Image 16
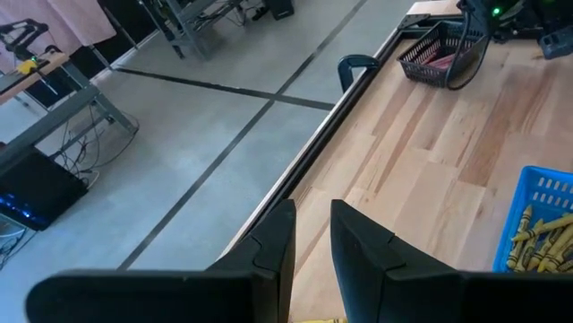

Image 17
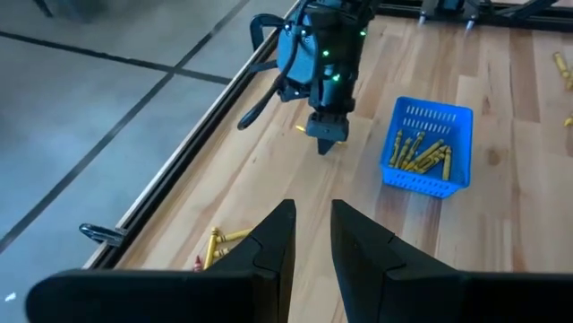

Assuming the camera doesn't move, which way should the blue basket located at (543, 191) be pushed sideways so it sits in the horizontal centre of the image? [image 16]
left
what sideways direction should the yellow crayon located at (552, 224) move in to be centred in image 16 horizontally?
left
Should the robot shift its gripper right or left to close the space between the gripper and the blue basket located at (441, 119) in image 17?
right
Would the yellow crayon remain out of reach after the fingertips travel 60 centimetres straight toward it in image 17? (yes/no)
no
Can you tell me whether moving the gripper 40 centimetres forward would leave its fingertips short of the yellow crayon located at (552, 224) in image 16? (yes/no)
no
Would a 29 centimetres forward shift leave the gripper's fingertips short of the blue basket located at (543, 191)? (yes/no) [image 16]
no
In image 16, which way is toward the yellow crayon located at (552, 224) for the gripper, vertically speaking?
down
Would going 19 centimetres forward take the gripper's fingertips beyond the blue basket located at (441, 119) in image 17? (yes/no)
no
